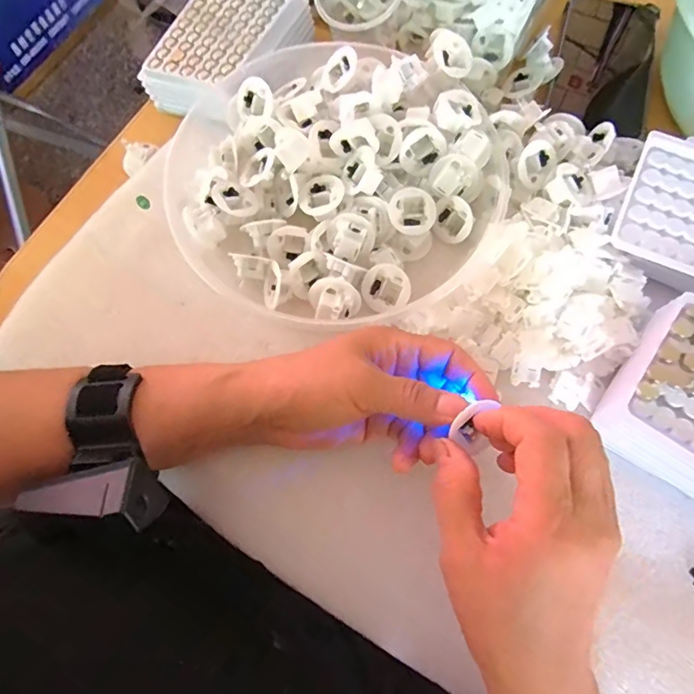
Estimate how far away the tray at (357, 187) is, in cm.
33.7
